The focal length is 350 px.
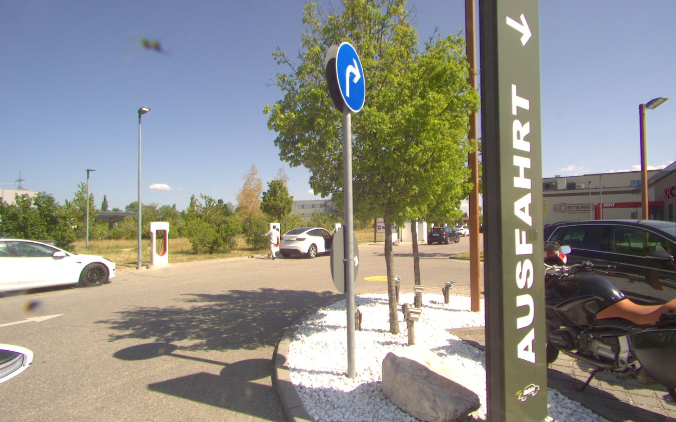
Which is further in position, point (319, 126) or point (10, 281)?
point (10, 281)

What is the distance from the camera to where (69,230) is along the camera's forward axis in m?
13.4

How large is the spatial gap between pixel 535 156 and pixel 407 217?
227 cm

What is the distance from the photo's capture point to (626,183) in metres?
56.8

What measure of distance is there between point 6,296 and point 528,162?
11524 mm

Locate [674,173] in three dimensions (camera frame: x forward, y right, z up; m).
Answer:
(30.78, 29.95, 3.77)

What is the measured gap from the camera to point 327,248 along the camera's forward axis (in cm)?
2059

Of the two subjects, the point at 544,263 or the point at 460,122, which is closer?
the point at 544,263

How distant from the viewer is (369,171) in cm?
385

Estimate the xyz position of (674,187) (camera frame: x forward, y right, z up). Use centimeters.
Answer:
(3085, 3000, 260)

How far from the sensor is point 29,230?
1247cm

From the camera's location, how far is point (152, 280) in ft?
35.5

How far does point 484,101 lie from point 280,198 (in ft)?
90.2

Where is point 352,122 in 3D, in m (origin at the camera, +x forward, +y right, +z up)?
(3.21, 0.14, 0.85)

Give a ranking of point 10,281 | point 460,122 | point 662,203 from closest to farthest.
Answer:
point 460,122
point 10,281
point 662,203

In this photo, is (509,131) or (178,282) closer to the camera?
(509,131)

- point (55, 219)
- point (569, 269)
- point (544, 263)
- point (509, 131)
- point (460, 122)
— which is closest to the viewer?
point (509, 131)

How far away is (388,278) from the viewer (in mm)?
9909

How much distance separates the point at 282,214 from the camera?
96.9ft

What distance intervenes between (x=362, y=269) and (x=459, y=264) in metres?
3.96

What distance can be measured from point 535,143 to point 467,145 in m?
2.36

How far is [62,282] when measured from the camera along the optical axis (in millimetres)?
9431

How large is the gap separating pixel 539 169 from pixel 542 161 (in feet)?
0.18
